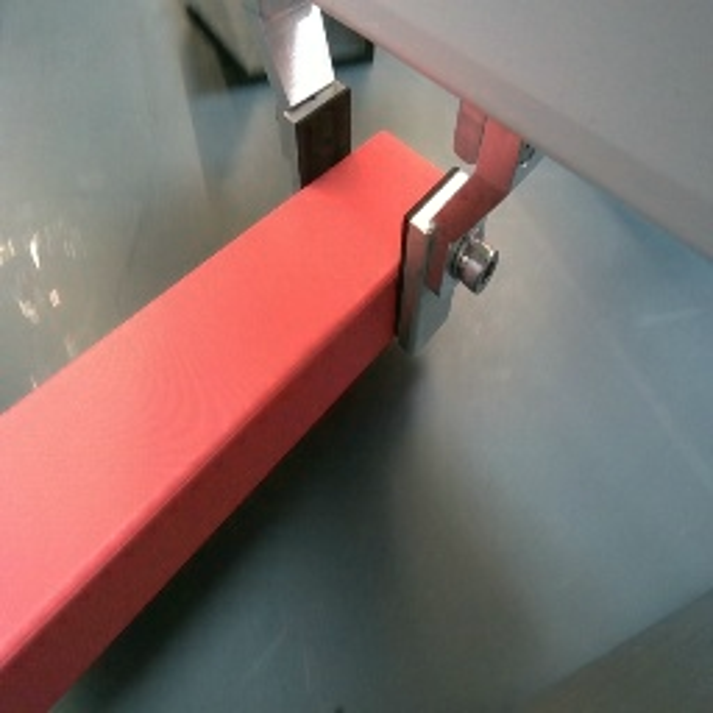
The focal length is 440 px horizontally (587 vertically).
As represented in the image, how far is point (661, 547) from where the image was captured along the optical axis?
0.130m

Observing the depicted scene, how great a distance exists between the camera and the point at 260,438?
0.334 ft

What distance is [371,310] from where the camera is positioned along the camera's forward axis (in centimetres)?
11.5

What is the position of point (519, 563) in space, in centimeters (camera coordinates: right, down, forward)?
(5.0, 4.6, 12.6)

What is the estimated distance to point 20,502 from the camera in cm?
8.5

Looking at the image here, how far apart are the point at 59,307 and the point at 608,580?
0.202m

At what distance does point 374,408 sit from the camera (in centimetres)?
15.0

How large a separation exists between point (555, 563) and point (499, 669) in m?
0.030

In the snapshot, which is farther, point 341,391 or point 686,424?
point 686,424

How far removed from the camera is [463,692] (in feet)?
0.363

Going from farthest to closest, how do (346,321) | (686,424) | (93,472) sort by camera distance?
(686,424) → (346,321) → (93,472)

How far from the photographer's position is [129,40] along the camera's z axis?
0.885 ft

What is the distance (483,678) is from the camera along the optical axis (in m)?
0.112

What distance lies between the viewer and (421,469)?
140 millimetres

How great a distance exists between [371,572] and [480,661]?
1.30 inches

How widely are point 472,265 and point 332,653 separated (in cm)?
8.4

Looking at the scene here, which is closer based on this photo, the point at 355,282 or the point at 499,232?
the point at 355,282

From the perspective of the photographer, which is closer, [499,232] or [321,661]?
[321,661]

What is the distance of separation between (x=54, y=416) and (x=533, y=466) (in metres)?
0.134

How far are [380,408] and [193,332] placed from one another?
0.225 ft

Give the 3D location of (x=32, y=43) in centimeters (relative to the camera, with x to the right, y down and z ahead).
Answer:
(-19.3, -14.4, 26.4)

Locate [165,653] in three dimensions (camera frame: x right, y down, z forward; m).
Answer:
(-0.048, 0.058, 0.113)

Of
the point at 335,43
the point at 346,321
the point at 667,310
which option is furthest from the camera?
the point at 335,43
